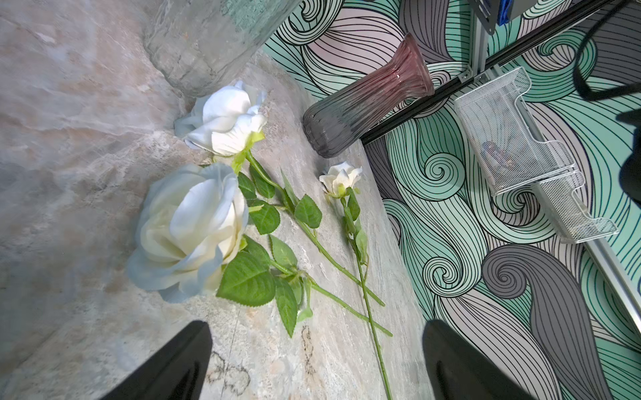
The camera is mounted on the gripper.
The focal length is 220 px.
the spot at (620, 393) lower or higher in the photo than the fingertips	lower
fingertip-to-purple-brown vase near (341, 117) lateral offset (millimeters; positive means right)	+46
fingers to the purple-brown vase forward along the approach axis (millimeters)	365
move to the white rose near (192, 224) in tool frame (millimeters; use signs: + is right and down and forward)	[-70, -21, +47]
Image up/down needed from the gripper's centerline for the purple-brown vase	up
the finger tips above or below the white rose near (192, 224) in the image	below
